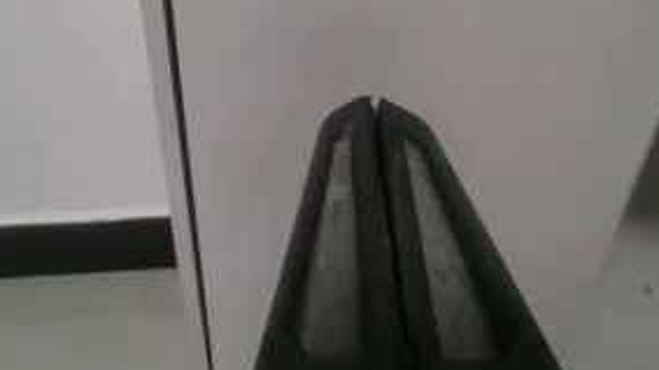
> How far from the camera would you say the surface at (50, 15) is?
58.2 centimeters
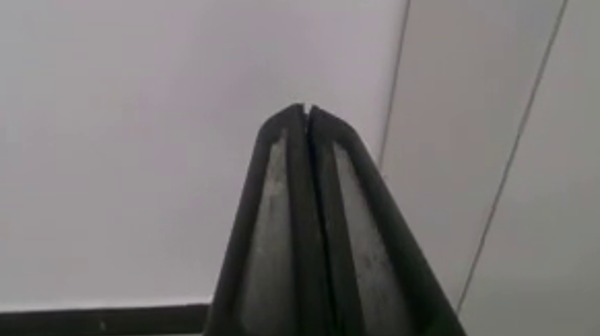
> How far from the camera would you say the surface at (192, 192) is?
84.4 centimeters
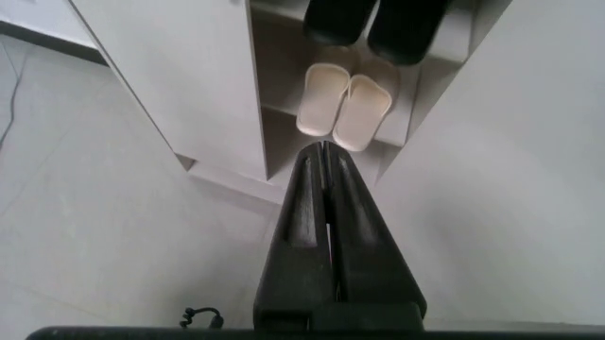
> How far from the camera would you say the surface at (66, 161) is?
94.8 centimeters
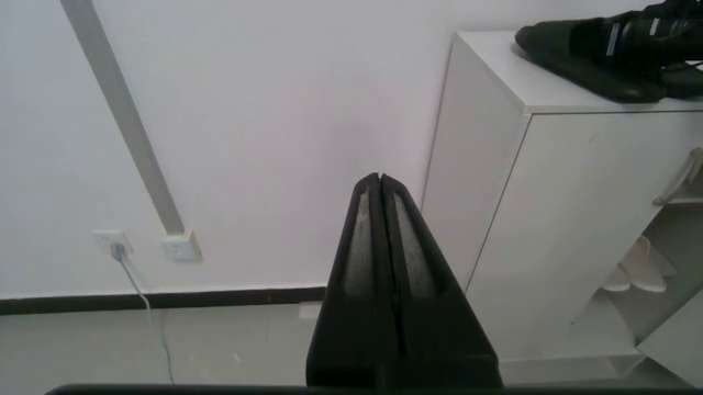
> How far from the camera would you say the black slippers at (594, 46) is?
41.0 centimeters
